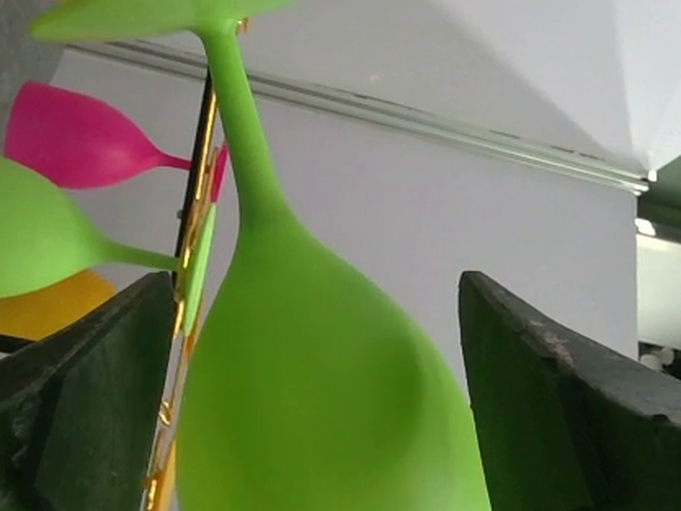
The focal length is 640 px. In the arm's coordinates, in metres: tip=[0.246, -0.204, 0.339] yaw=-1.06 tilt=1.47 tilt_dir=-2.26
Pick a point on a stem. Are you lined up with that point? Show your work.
Stem: at (258, 190)
Going straight down, the gripper lands at: (244, 272)
Error right in the image ~ 0.017 m
Error up in the image ~ -0.008 m, ignoring height (the point only appears above the landing spot because of the viewpoint)
Image right, in the arm's axes = (cos(yaw), sin(yaw)) = (cos(-1.06), sin(-1.06)) = (0.489, -0.872)
Image up, in the arm's axes = (-sin(yaw), cos(yaw)) = (0.872, 0.489)
Move = error right * image right + error up * image up = 0.017 * (0.489, -0.872) + (-0.008) * (0.872, 0.489) = (0.001, -0.019) m
Target = tip + move = (0.246, -0.204) + (0.001, -0.019) = (0.247, -0.223) m
Distance to move = sqrt(0.001**2 + (-0.019)**2) = 0.019 m
Lined up (within 0.02 m)? 0.019 < 0.02, so yes
